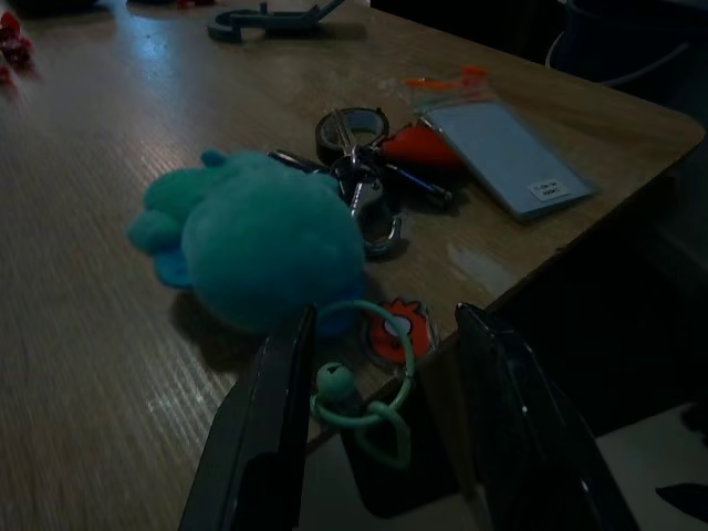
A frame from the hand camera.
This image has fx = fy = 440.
Query: farther from camera: pixel (136,507) or pixel (187,368)?
Result: pixel (187,368)
Query: farther from camera: pixel (558,166) or pixel (401,332)?
Result: pixel (558,166)
Query: farther from camera: pixel (209,239) or pixel (374,33)?
Result: pixel (374,33)
Query: Pixel (85,298) closer than 500mm to the lens?
Result: yep
Query: How distant is pixel (401,332) from pixel (187,368)? [millimetres] A rough figure will do.
Result: 78mm
Query: Between pixel (136,507) and pixel (85,298), what's the distance? [millimetres] A rough figure will do.
Result: 95mm
Query: Judging from the image, how far is pixel (558,166) from pixel (374,33)? [millimetres] A rough figure will do.
Result: 262mm
